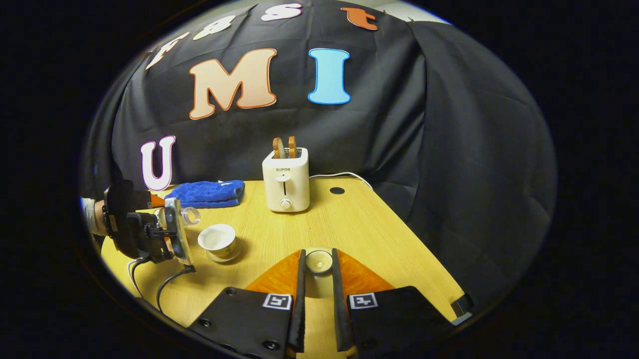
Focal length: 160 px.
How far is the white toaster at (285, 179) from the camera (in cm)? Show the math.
Physical size ≈ 12.2 cm
Edges: (263, 181), (308, 178)
Size in the image = √((308 − 263)² + (181 − 178)²) = 45 px
Distance from the camera = focal length × physical size ÷ size in the image = 160 × 12.2 ÷ 45 = 43.4 cm
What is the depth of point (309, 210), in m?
0.471
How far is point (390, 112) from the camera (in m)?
0.552
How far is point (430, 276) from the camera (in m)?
0.203
